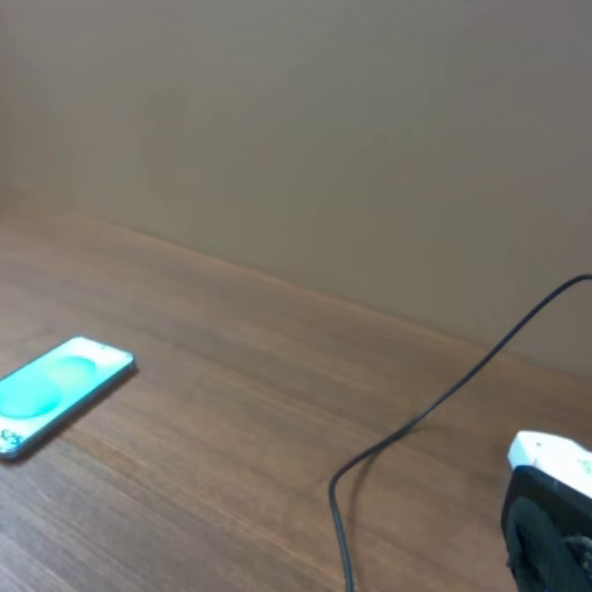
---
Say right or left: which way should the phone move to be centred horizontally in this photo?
Right.
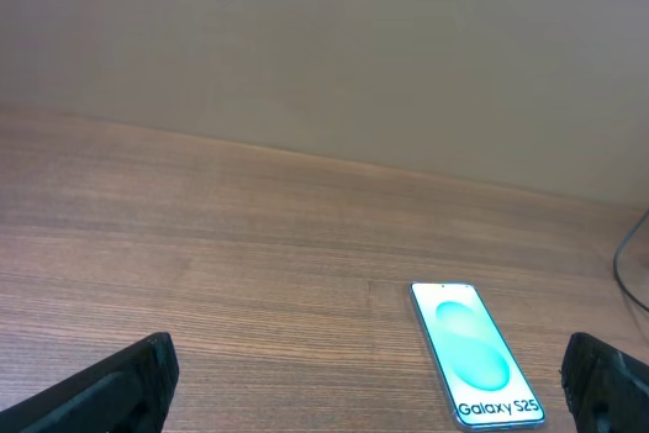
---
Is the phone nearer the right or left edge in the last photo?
Right.
